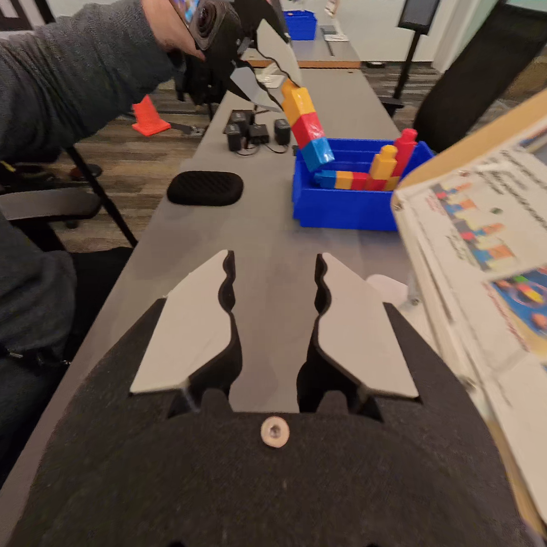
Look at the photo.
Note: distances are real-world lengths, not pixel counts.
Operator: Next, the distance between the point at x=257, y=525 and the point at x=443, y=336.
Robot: 19.0cm.
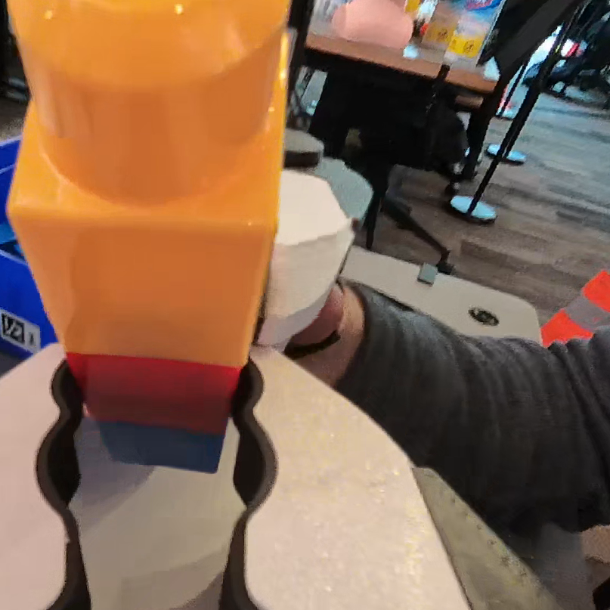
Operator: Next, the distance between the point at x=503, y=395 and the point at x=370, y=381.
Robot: 11.2cm.
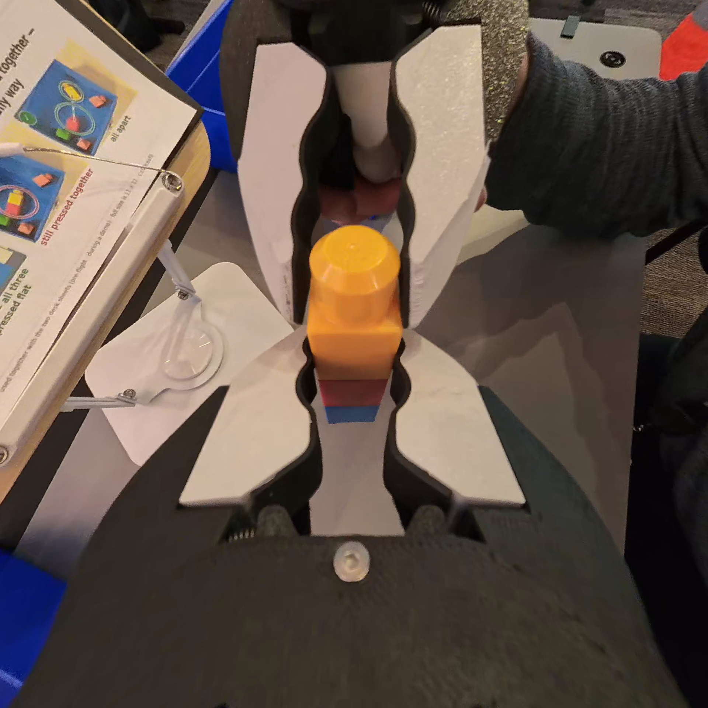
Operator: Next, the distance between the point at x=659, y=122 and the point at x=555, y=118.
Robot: 11.1cm.
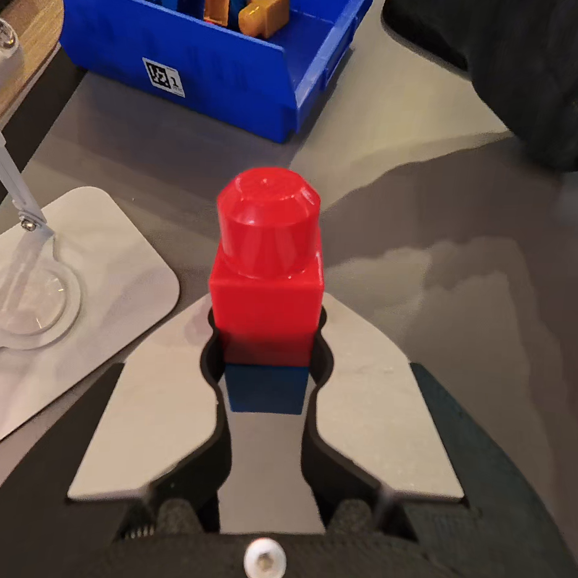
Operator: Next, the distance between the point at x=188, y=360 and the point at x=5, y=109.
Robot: 19.0cm.
